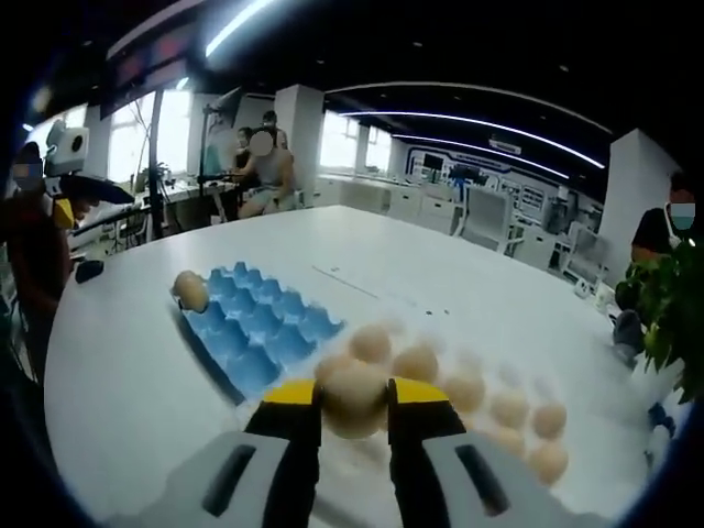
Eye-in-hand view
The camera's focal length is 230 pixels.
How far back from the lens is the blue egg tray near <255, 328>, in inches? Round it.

approximately 10 inches

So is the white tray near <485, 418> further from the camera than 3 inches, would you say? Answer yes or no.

yes

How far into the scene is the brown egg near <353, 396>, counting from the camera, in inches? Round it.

approximately 4 inches

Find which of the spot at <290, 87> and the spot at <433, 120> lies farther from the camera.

the spot at <433, 120>

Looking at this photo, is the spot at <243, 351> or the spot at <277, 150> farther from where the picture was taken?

the spot at <277, 150>

